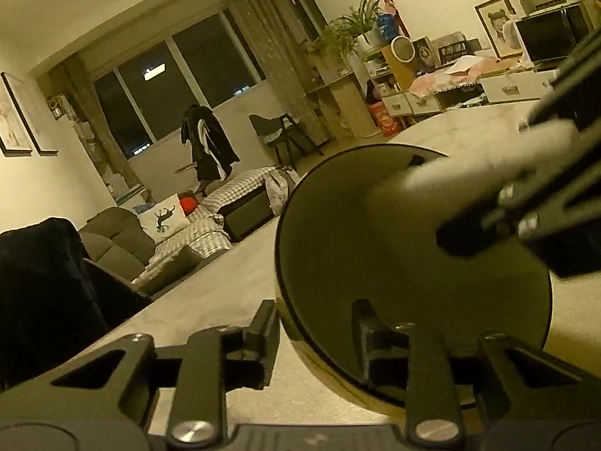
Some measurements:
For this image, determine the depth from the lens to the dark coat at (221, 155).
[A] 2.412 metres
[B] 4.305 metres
B
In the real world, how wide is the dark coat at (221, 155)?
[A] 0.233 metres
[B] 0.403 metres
B
